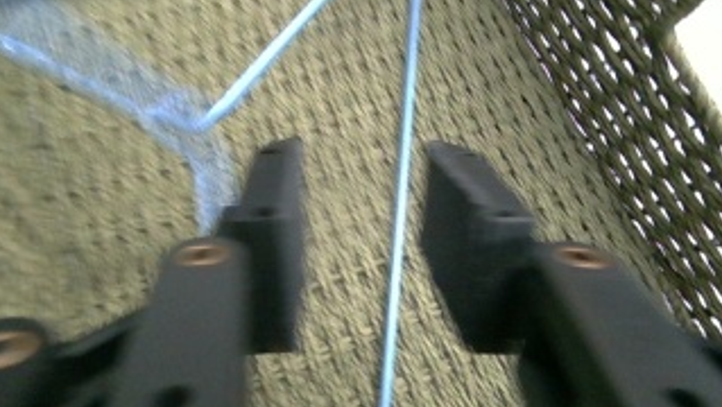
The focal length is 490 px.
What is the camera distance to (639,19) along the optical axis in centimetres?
21.8

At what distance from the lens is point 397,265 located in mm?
215

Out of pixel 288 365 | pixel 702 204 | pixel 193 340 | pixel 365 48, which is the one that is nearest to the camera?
pixel 193 340

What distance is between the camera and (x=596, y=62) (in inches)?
9.57

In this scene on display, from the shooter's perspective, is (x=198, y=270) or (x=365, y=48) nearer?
(x=198, y=270)

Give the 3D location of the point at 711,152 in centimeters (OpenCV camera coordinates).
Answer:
(14.3, -2.0, 20.8)

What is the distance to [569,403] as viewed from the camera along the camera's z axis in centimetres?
6.7

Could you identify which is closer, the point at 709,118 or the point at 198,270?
the point at 198,270

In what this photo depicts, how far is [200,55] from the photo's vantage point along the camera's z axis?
22.9 centimetres

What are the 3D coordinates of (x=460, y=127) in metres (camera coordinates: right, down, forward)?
(0.049, -0.037, 0.248)

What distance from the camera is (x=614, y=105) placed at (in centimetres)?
24.1

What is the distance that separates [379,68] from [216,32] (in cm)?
8.1

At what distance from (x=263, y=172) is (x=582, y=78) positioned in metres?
0.208

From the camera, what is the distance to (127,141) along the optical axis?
0.679 feet

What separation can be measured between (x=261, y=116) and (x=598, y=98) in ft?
0.536

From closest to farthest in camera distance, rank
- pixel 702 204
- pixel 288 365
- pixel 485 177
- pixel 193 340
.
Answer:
pixel 193 340, pixel 485 177, pixel 288 365, pixel 702 204

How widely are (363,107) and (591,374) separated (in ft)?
0.632

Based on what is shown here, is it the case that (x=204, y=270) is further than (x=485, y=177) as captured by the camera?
No

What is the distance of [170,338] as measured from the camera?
6.0 cm

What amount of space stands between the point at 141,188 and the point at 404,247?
11.5cm

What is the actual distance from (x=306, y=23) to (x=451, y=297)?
0.193 metres

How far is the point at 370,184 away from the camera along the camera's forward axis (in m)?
0.225

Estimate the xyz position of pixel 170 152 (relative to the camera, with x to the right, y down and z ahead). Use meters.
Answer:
(-0.082, -0.022, 0.210)
